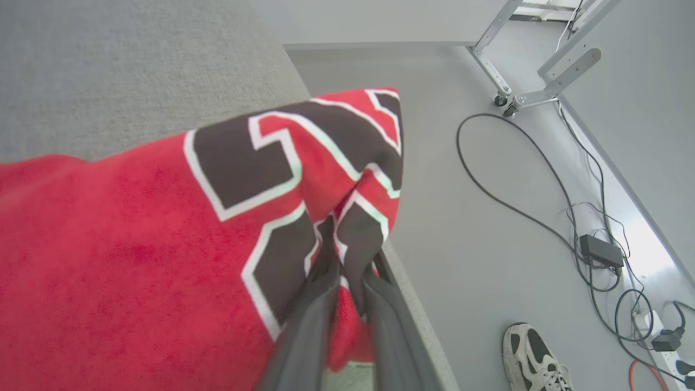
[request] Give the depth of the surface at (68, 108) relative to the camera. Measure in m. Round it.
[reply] Roughly 0.15 m
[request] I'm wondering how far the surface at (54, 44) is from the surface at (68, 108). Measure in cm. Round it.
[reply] Roughly 6 cm
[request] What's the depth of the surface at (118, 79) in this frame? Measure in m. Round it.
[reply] Roughly 0.16 m
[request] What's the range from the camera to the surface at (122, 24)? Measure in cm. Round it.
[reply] Roughly 19 cm
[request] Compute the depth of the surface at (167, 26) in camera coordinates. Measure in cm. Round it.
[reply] Roughly 20 cm
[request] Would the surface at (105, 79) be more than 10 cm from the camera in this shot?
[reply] Yes
